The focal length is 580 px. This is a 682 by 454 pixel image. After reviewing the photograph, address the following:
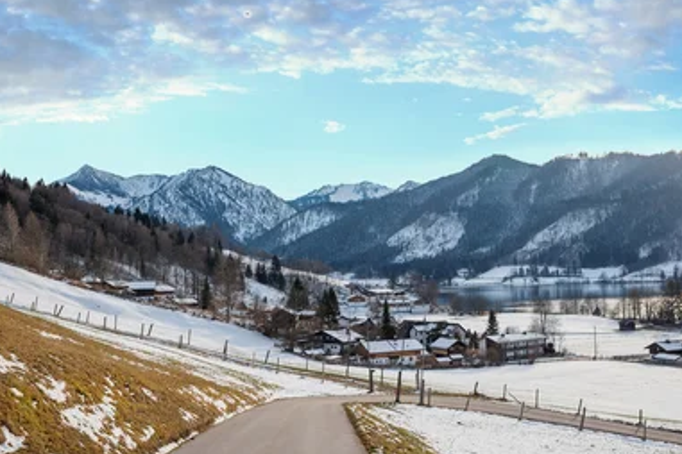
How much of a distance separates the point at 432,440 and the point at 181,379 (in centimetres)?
1376

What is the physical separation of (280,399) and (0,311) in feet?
62.8

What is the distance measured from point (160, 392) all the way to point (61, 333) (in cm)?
1067

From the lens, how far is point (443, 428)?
33427 mm

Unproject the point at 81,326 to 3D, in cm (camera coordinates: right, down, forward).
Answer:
(-2620, 1020, 5930)

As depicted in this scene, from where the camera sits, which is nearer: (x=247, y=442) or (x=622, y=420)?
(x=247, y=442)

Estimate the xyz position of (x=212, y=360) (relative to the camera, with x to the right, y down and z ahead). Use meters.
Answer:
(-13.37, 14.03, 60.49)

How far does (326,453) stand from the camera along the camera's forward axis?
20493mm

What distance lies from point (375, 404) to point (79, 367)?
24952mm

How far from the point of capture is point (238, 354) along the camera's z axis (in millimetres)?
78616

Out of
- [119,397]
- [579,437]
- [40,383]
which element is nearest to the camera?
[40,383]

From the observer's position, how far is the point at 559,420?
42.8 metres

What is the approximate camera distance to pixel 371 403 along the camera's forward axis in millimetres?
43120

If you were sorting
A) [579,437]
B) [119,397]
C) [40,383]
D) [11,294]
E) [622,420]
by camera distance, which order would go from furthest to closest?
[11,294] > [622,420] > [579,437] > [119,397] > [40,383]

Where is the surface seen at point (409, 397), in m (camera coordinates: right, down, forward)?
(6.07, 15.28, 50.91)

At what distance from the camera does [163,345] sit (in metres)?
62.0

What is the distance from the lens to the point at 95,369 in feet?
73.6

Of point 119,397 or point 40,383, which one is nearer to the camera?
point 40,383

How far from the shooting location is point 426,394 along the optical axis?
55.2 meters

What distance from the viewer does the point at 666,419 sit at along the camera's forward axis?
49.6 m

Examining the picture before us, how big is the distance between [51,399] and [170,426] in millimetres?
5591

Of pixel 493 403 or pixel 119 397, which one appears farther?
pixel 493 403

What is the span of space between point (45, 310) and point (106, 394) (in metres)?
63.8
